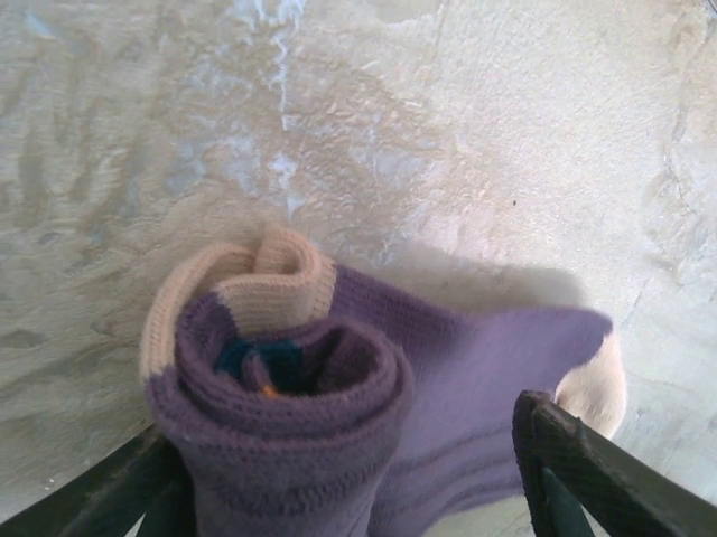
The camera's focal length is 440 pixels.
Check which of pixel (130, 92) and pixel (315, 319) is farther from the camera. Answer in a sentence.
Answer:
For pixel (130, 92) versus pixel (315, 319), the deeper object is pixel (315, 319).
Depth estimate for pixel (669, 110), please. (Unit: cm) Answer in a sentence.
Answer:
Pixel (669, 110) lies at roughly 16.6 centimetres from the camera.
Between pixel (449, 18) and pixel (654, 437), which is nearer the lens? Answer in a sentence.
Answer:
In the comparison between pixel (654, 437) and pixel (449, 18), the closer to the camera is pixel (449, 18).
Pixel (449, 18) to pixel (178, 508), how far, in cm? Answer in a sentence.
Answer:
Taking depth into account, pixel (449, 18) and pixel (178, 508) are 12.3 centimetres apart.
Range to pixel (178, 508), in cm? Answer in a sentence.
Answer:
Pixel (178, 508) is at a depth of 8.1 centimetres.
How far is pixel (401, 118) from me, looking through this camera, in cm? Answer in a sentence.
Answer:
The camera's distance to pixel (401, 118) comes out to 10.8 centimetres.
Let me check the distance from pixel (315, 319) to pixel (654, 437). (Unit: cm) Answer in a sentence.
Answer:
The segment joining pixel (315, 319) and pixel (654, 437) has a length of 28.2 centimetres.
